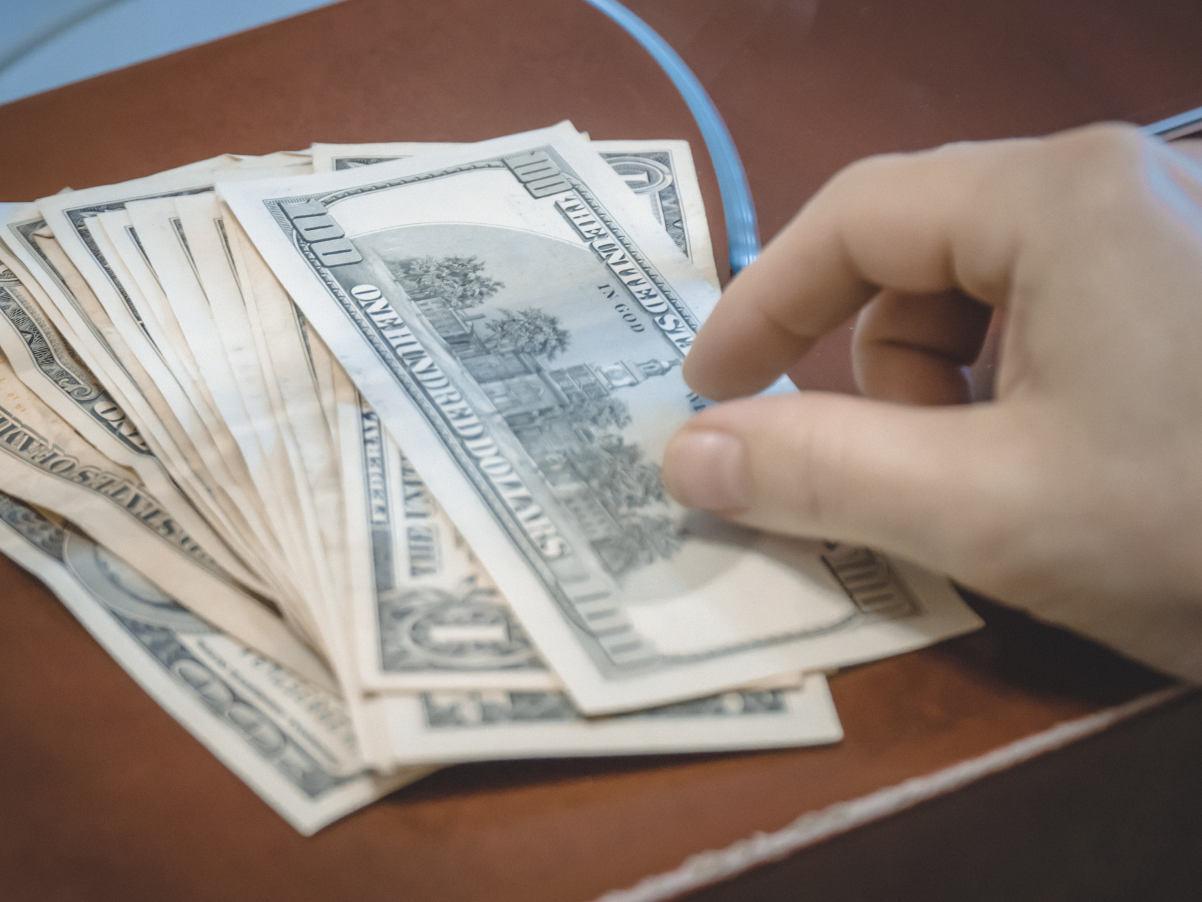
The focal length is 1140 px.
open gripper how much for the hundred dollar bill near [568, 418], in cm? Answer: I'd estimate 6.9 cm.
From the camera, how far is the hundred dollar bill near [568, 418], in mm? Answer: Its depth is about 228 mm.
